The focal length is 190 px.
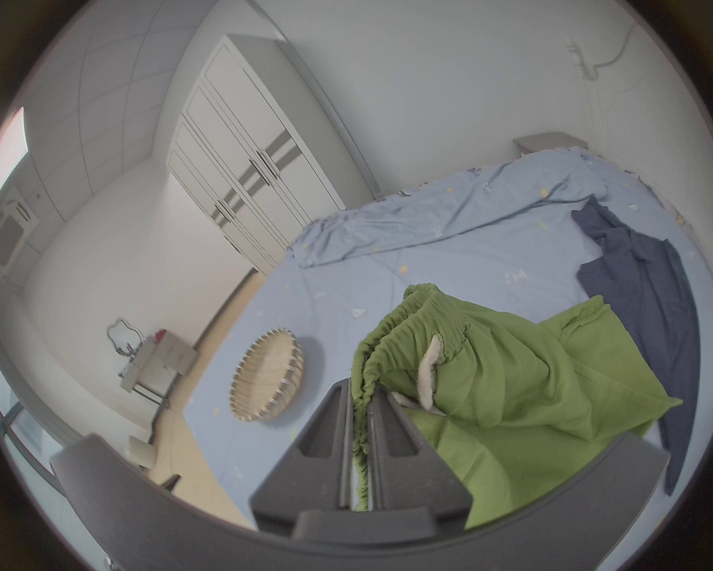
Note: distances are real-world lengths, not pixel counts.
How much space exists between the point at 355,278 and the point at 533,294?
51.9cm

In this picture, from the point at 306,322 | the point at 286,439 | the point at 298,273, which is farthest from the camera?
the point at 298,273

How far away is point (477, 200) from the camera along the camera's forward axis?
0.52 metres

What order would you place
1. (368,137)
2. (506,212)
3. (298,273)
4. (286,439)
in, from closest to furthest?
1. (286,439)
2. (506,212)
3. (298,273)
4. (368,137)

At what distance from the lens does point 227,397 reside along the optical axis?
59.3 centimetres

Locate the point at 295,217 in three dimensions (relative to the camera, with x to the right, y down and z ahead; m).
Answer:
(-0.487, -0.550, 1.469)

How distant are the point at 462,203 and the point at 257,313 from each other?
1.02m

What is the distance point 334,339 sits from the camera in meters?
0.53

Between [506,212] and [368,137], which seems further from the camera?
[368,137]

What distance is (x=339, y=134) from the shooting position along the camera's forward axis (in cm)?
128.3

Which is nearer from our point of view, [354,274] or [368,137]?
[354,274]

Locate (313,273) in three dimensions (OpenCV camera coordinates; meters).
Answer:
(-0.200, -0.057, 0.886)

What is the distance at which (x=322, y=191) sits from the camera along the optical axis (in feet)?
3.98

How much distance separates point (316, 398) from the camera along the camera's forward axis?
41.9 cm

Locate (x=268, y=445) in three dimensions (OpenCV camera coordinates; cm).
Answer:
(-22.6, 40.8, 38.0)

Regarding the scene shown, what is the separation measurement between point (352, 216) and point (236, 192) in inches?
47.67

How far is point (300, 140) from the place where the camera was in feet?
3.19

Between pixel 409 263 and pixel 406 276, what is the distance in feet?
0.19

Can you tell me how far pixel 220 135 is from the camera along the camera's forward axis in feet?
3.33

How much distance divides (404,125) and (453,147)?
0.39 metres

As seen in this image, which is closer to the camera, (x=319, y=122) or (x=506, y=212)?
(x=506, y=212)

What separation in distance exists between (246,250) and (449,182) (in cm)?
217.1

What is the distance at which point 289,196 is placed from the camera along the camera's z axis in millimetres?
1321
